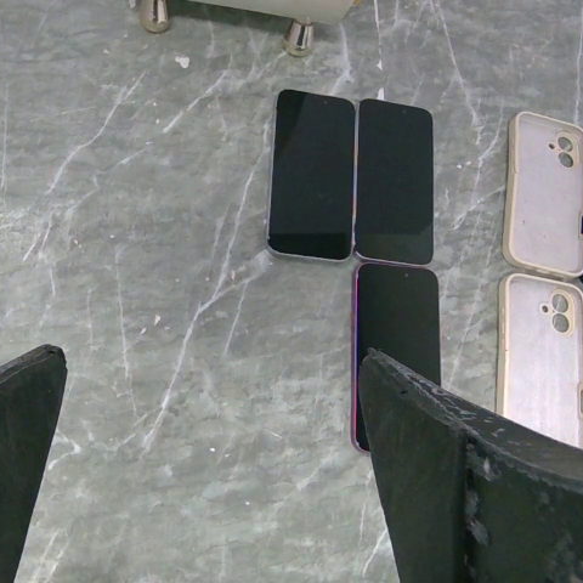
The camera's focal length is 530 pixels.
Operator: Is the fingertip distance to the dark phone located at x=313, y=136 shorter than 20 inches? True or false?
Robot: True
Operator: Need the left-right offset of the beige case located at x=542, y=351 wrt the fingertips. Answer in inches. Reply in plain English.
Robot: Measured left/right from the fingertips, the beige case located at x=542, y=351 sits 10.4 inches to the right.
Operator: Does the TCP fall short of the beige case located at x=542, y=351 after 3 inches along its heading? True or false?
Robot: True
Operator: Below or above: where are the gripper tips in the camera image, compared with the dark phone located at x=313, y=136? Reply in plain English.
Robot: In the camera image, the gripper tips are below the dark phone located at x=313, y=136.
